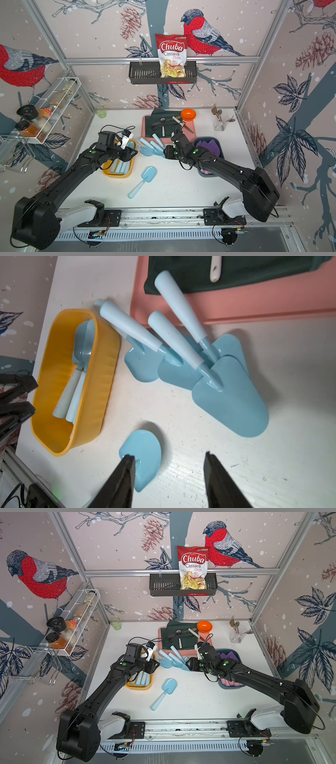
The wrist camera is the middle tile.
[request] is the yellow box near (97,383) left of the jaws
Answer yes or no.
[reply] yes
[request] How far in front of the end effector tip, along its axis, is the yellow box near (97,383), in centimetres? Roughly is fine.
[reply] ~18 centimetres
